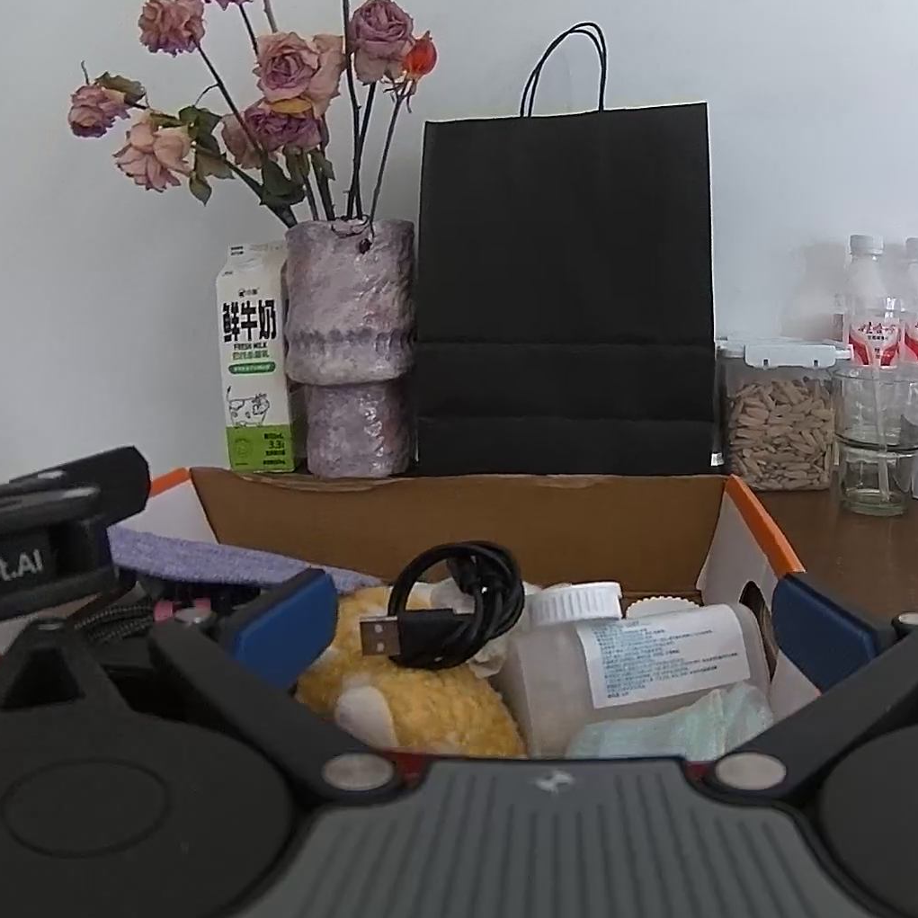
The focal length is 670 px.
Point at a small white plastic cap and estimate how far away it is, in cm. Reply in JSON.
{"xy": [578, 601], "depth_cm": 20.6}
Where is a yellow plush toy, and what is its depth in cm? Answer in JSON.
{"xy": [393, 707], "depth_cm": 17.5}
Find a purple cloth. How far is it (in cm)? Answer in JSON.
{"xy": [163, 557], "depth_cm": 22.4}
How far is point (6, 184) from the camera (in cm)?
72.9
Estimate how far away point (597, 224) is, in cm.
53.0
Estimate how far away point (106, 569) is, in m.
0.11
